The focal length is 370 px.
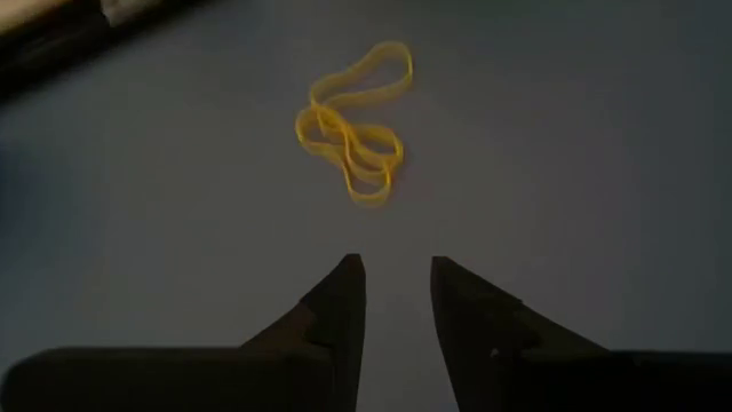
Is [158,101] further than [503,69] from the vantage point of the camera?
Yes

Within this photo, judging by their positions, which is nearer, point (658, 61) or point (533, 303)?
point (533, 303)

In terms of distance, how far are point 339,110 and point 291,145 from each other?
0.131 feet

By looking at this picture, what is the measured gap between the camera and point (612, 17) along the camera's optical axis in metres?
0.241

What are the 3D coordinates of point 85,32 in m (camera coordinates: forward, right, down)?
(0.305, -0.236, -0.148)

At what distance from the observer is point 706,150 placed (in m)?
0.196

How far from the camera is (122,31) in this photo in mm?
315

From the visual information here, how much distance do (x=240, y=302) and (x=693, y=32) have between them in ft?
1.039

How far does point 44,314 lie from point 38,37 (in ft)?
0.801

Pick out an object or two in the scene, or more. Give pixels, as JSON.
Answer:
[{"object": "loose yellow rubber bands", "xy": [355, 132]}]

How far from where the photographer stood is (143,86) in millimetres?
290

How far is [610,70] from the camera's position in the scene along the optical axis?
0.226 metres

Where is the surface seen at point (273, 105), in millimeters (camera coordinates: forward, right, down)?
(259, -66, -73)

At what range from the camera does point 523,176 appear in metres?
0.208

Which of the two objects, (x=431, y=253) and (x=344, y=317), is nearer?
(x=344, y=317)

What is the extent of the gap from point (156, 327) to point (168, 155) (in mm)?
118

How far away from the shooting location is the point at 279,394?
0.036m

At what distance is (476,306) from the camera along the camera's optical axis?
7.3cm
